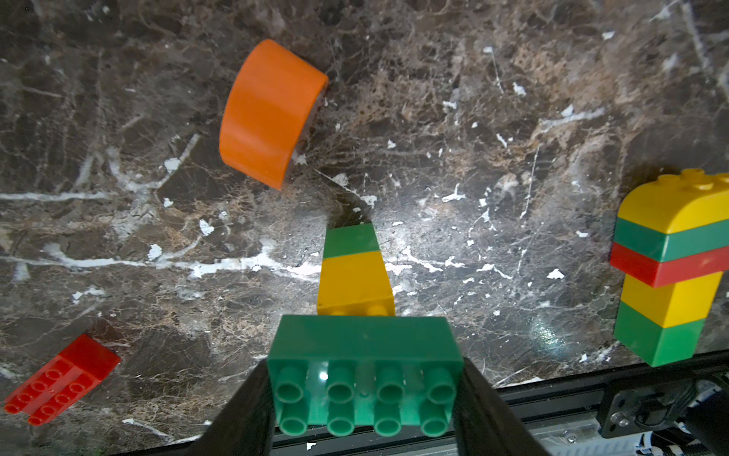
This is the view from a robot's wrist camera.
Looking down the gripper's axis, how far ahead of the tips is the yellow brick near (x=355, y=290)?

roughly 25 millimeters

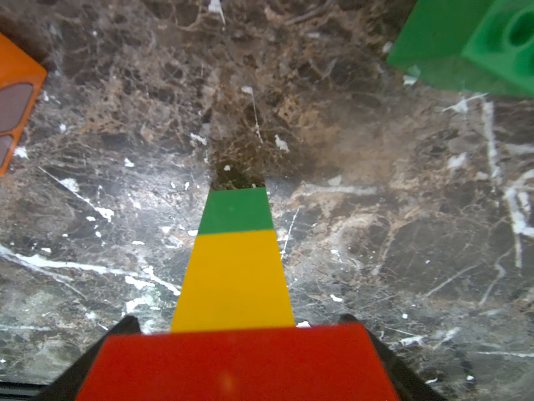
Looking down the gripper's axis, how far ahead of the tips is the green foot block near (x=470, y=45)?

roughly 11 millimeters

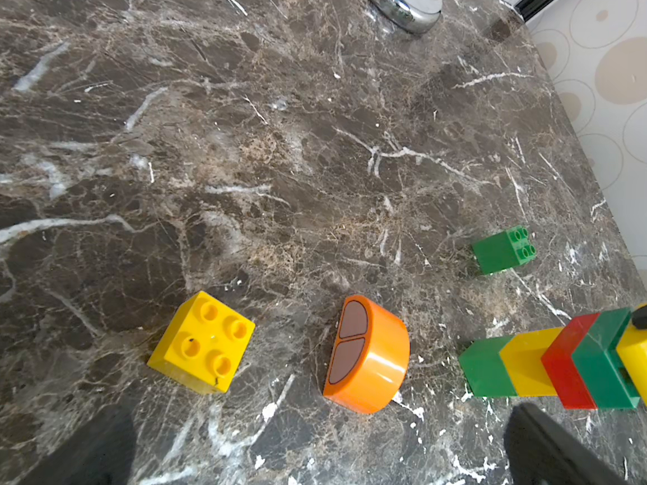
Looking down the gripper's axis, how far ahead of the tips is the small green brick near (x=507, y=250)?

roughly 232 millimeters

